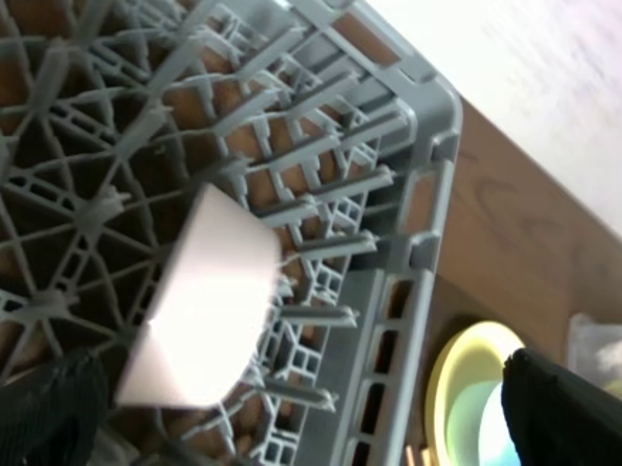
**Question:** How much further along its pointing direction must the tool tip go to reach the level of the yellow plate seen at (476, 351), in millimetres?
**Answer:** About 301 millimetres

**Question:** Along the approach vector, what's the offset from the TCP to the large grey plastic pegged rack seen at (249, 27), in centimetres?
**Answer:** About 33.0 centimetres

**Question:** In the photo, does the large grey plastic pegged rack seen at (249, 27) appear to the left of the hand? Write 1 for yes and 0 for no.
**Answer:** 1

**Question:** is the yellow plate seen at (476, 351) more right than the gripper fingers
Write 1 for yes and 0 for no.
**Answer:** 1

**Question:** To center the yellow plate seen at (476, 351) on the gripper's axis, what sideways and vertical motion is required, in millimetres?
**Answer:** Right: 187 millimetres and down: 275 millimetres

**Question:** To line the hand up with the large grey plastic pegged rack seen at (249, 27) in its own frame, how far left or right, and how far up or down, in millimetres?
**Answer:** Left: 41 millimetres and up: 41 millimetres

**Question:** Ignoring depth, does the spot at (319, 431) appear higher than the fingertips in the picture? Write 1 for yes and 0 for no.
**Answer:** 0

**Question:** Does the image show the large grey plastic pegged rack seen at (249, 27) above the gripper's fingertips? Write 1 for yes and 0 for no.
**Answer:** 1

